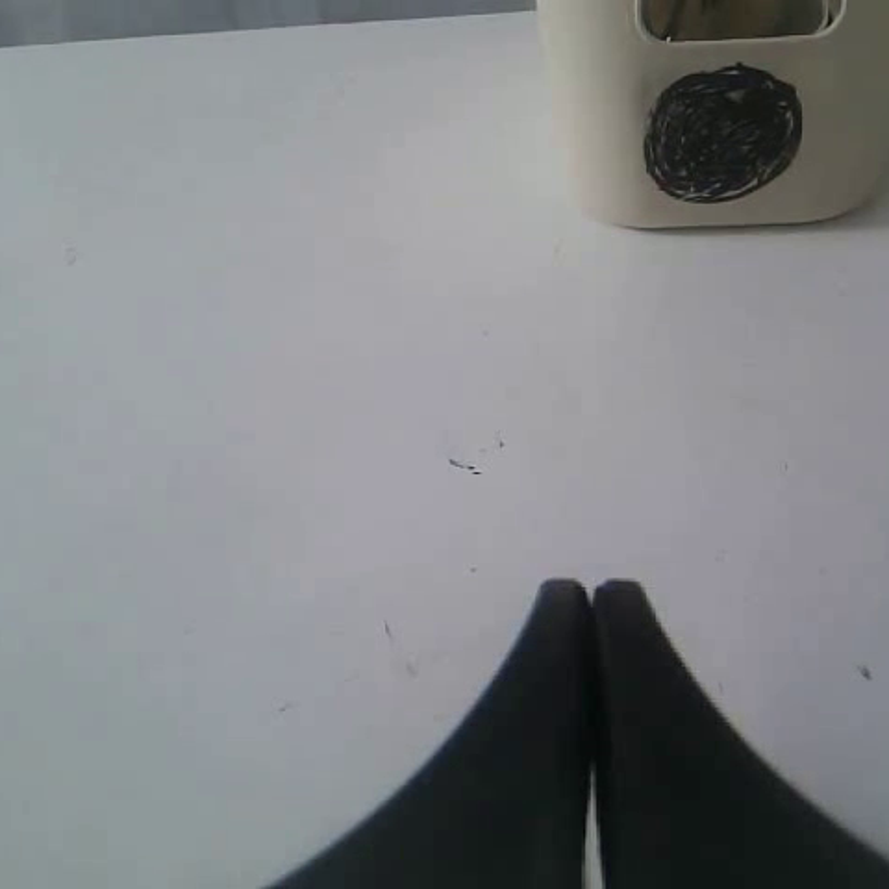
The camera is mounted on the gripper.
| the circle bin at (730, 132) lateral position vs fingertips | 6 cm to the right |
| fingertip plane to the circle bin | 30 cm |
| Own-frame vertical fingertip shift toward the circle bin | Up |
